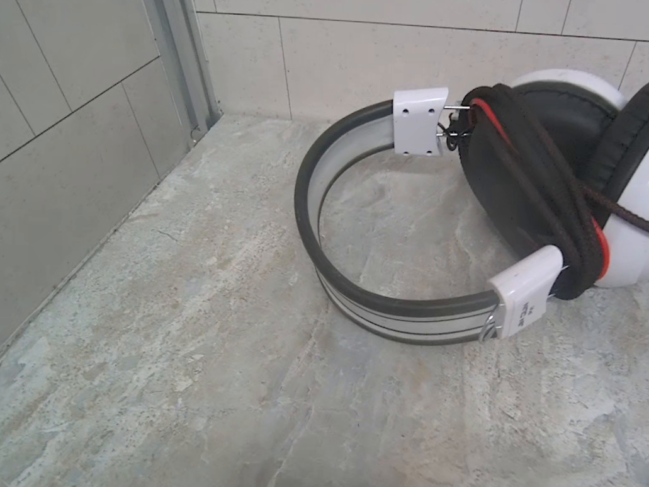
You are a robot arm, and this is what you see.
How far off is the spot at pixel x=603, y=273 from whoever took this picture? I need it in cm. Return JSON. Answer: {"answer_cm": 20.1}
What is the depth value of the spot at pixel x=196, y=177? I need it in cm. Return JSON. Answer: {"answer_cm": 36.6}
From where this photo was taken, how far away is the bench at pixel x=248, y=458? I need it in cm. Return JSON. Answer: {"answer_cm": 18.5}
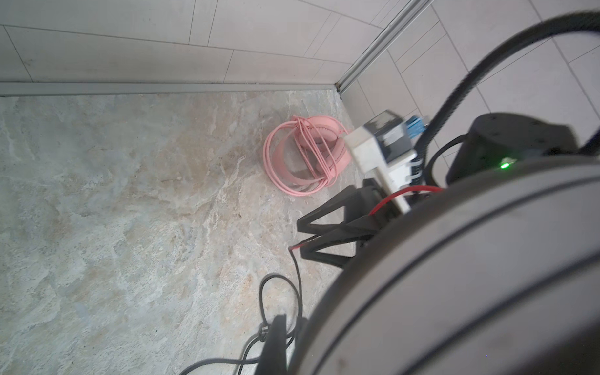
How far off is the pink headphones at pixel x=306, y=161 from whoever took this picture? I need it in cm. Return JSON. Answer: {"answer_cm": 58.7}
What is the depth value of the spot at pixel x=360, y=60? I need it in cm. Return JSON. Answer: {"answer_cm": 77.5}
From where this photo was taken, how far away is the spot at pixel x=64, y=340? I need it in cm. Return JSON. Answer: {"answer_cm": 24.7}
